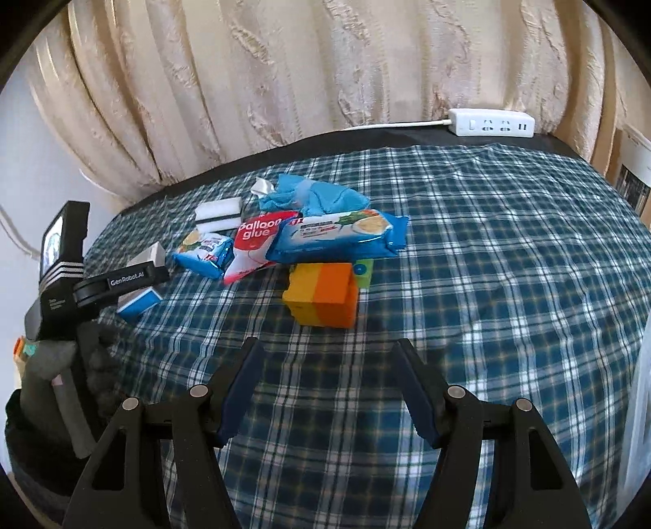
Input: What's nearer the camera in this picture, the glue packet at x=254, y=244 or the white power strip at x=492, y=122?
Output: The glue packet.
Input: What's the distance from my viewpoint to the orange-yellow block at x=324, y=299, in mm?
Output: About 146 millimeters.
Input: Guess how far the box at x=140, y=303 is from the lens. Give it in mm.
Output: About 219 millimeters.
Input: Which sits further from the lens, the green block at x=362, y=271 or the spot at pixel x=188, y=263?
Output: The spot at pixel x=188, y=263.
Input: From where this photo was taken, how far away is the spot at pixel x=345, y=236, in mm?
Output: About 165 millimeters.
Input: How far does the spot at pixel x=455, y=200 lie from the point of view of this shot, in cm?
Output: About 22.3 centimeters.
